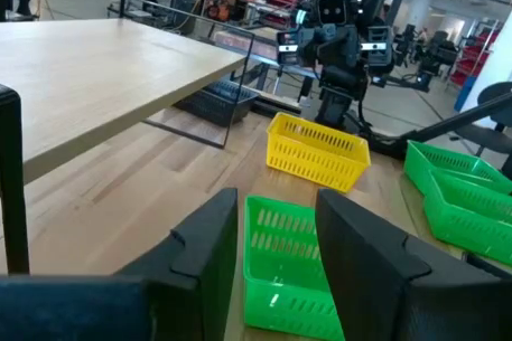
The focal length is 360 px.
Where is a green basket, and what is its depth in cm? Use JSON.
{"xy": [288, 296], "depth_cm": 25.0}
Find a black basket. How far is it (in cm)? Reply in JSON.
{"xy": [208, 104], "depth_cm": 65.0}
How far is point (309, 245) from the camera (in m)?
0.356
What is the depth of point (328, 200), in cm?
9.4
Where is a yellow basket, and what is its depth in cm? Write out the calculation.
Pixel: (316, 152)
Edge pixels: (269, 137), (364, 169)
Span in the image = √((364 − 269)² + (169 − 137)²) = 100 px
Actual span ≈ 13.9 cm
Distance from the camera = focal length × actual span / span in the image = 360 × 13.9 / 100 = 50.0 cm
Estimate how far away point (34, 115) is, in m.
0.192
